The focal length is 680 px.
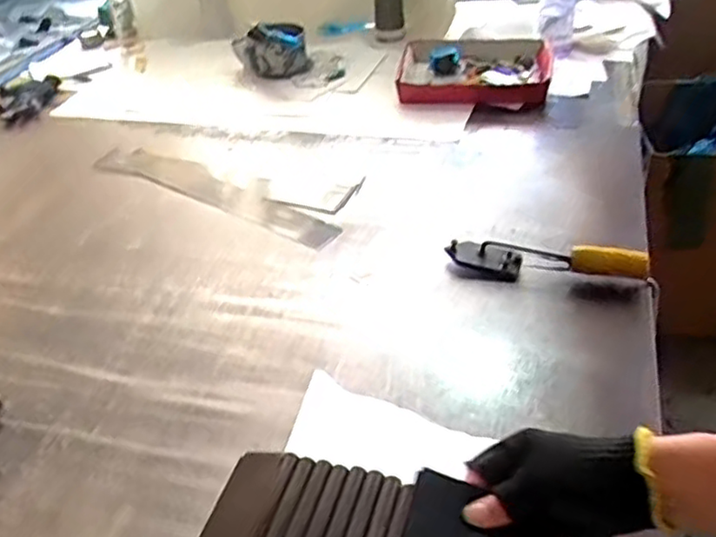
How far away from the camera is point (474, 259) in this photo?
100.2 cm

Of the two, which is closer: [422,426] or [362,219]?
[422,426]

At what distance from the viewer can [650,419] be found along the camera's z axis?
0.82m

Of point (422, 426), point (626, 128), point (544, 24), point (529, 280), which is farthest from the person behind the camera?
point (544, 24)

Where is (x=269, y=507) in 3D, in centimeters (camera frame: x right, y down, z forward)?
(-9.1, 24.7, 70.5)

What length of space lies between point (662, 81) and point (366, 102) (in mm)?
1176

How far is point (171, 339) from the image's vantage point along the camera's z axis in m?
0.92

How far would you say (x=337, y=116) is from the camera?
142.4cm

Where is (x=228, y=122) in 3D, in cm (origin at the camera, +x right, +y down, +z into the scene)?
(-29.8, -33.4, 157.1)

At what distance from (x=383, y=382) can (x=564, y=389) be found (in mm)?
224

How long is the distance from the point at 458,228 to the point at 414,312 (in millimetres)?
180

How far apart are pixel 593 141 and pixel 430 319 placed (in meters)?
0.62

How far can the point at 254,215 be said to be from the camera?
115.1 cm

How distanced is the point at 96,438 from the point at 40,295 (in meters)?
0.31

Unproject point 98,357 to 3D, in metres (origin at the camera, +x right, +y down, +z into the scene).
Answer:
(-0.341, 0.117, 0.899)

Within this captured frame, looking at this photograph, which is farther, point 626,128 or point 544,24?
point 544,24

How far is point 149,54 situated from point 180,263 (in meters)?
0.93

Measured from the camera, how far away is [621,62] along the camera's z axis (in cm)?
163.0

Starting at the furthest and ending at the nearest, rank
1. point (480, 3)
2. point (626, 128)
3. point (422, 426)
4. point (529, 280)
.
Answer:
1. point (480, 3)
2. point (626, 128)
3. point (529, 280)
4. point (422, 426)

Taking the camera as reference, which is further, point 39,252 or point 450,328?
point 39,252

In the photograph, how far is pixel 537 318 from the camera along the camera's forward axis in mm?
905

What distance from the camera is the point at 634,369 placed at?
0.86 metres

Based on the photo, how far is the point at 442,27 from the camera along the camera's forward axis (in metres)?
1.70
